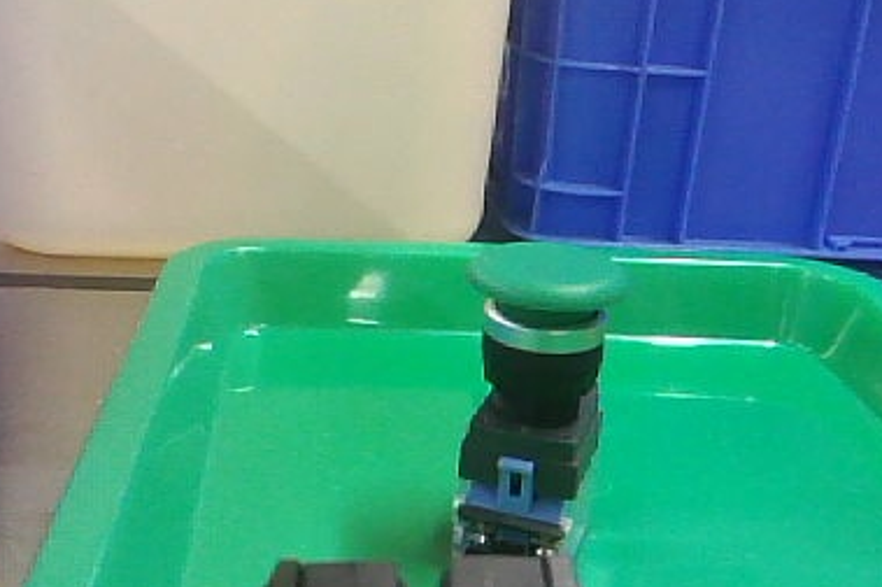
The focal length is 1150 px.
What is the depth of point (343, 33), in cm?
45.0
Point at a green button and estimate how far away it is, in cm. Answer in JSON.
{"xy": [527, 278], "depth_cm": 25.4}
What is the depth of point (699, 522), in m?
0.311
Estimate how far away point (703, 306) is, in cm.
43.3
